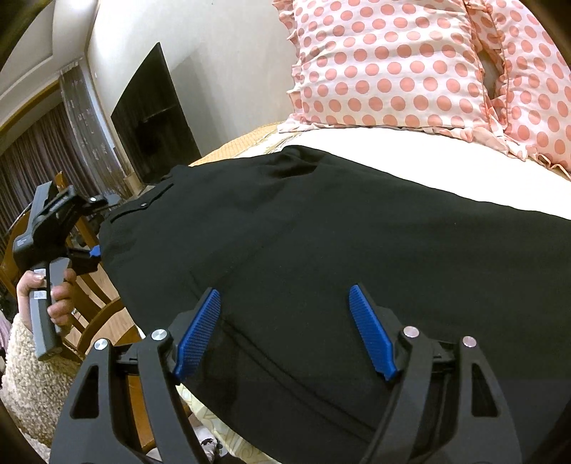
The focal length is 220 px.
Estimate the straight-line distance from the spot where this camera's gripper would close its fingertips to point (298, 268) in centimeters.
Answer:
1.8

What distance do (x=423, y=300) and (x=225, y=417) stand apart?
119 millimetres

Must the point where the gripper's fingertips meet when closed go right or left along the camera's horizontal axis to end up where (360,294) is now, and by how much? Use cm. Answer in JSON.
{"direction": "right", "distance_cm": 3.6}

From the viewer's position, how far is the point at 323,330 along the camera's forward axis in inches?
4.08

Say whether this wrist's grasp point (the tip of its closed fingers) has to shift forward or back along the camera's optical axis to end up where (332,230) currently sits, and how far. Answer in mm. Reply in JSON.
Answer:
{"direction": "forward", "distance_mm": 29}

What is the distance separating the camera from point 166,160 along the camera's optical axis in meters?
0.948

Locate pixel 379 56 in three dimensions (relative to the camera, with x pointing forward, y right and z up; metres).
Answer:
(0.277, 0.174, 0.319)

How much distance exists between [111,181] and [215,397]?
2946 millimetres

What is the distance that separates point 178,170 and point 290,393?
42.6 cm

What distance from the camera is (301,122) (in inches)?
19.36

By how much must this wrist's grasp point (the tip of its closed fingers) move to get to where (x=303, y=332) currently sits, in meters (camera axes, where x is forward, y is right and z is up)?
(-0.024, 0.009, -0.015)

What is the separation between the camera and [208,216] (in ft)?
0.712

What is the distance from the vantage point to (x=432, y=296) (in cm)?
9.7

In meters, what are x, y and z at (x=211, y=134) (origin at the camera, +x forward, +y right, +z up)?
(0.900, -0.334, 0.449)

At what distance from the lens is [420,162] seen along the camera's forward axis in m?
0.220

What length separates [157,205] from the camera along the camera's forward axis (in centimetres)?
28.4

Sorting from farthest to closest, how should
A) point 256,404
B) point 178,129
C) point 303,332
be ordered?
point 178,129
point 303,332
point 256,404

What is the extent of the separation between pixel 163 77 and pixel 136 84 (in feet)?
0.994

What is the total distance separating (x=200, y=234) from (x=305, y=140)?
0.282m

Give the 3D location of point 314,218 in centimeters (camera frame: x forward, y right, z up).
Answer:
(17.4, 2.4, 1.1)

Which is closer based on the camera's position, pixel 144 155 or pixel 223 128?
pixel 223 128

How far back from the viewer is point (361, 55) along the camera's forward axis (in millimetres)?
296

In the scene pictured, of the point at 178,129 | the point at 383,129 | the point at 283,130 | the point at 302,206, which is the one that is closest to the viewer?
the point at 302,206

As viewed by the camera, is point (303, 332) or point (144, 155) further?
point (144, 155)

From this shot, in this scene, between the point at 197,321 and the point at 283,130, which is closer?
the point at 197,321

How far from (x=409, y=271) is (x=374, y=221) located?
0.050 m

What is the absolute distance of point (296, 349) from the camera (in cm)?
9.9
